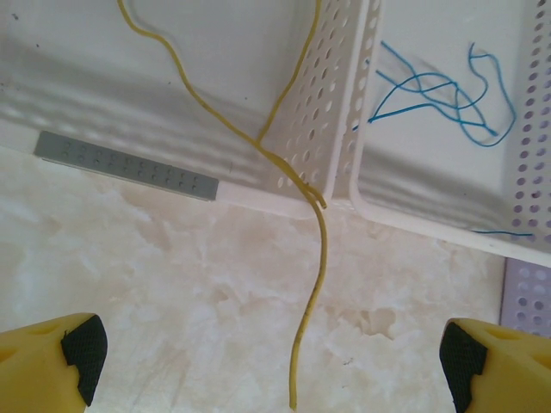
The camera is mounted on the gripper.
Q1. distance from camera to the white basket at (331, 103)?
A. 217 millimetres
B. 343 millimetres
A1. A.

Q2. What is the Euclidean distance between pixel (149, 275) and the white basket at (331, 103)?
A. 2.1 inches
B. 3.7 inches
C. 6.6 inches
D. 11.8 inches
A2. C.

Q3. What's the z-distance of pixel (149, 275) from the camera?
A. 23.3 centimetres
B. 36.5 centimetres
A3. A.

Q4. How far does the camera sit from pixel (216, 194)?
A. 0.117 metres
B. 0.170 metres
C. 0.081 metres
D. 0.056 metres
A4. B.

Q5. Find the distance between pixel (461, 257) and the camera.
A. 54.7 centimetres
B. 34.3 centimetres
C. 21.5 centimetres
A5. B.

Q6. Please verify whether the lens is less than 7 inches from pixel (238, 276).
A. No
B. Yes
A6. A.

